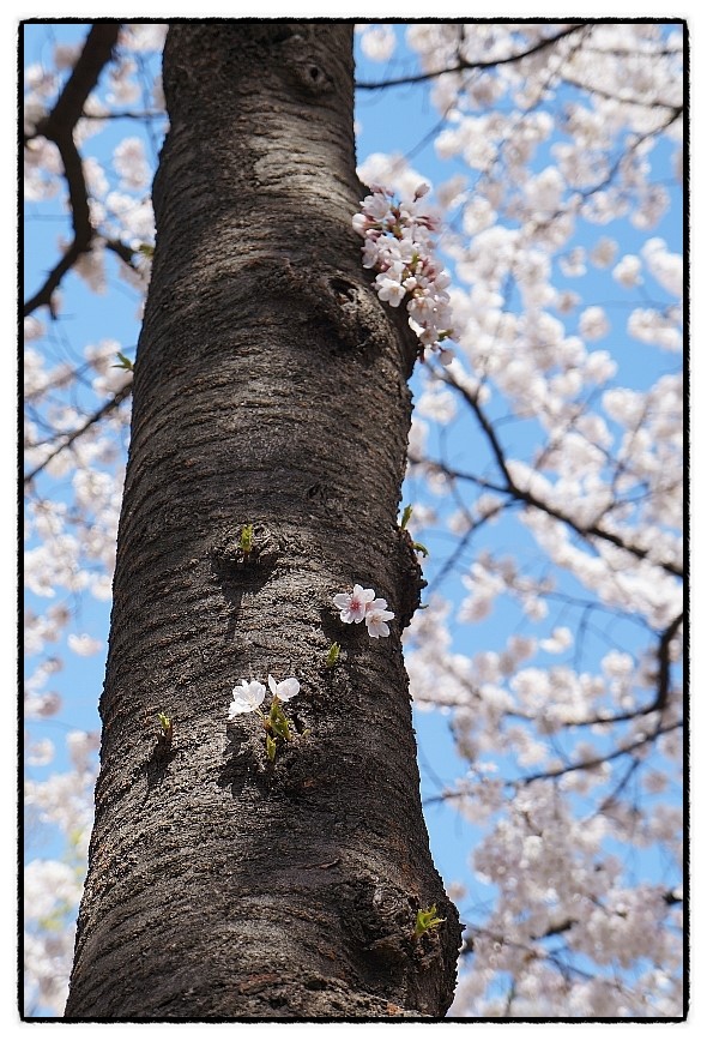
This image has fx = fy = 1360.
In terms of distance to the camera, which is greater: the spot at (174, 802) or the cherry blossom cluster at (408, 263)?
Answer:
The cherry blossom cluster at (408, 263).
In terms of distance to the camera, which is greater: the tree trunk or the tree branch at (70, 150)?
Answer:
The tree branch.
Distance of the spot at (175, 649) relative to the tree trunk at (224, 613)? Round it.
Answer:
About 0.03 m.
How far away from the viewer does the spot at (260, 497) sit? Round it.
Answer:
About 0.83 m.
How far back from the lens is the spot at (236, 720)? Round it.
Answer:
About 0.75 m.
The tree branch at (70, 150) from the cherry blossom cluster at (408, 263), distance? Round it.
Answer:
About 0.86 m.
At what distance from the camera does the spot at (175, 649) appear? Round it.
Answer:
About 0.79 m.
